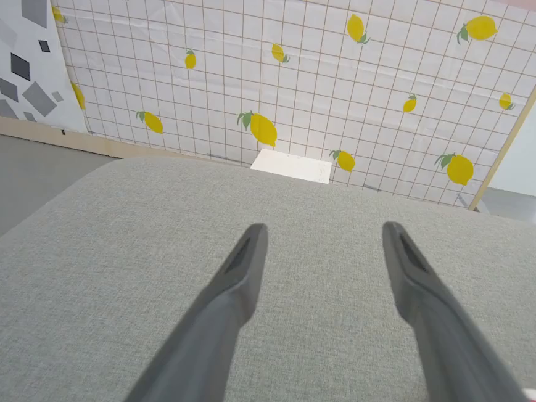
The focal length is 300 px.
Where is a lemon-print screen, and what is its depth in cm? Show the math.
Pixel: (290, 81)
Endpoints: (86, 104), (531, 104)
Size in the image = 531 − 86 = 445 px
True size ≈ 123.4 cm
Depth = focal length × true size / size in the image = 300 × 123.4 / 445 = 83.2 cm
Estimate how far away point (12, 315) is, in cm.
20.7
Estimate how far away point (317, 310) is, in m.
0.238
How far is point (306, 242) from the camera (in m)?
0.301
